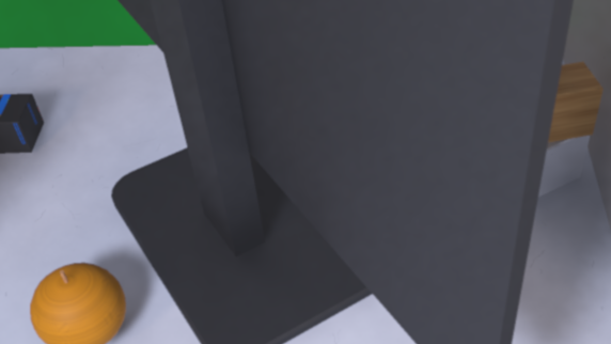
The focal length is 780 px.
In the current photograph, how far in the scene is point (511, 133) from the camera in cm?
25.9

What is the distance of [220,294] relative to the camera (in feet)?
1.85

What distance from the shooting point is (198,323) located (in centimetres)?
54.8

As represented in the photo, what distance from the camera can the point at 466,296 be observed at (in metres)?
0.34

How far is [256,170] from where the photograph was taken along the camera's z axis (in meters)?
0.66

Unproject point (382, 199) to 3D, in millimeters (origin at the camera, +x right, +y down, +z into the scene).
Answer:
(37, 13, 374)

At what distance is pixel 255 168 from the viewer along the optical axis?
658mm

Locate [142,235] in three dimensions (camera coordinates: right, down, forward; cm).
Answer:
(-12.6, 4.9, 61.3)

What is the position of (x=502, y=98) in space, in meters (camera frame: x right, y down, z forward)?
(0.065, -0.024, 0.255)

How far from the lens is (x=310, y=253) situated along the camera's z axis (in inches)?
23.03

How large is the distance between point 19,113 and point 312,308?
1.062ft

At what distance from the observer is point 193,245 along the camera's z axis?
60.1 centimetres

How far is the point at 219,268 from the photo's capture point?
582mm
